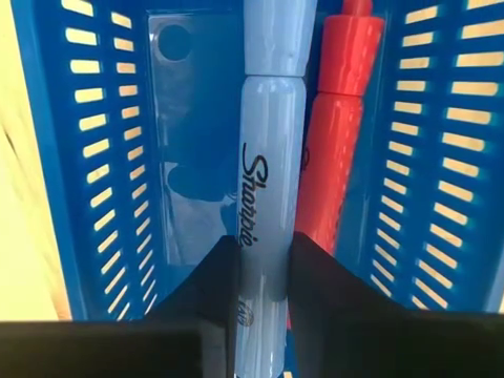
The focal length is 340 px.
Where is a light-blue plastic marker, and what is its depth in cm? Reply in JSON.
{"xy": [277, 19], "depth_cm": 7.7}
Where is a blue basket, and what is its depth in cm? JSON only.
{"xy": [133, 63], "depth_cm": 11.4}
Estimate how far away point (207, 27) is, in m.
0.12
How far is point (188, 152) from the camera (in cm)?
13.3
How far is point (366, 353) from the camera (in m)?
0.05
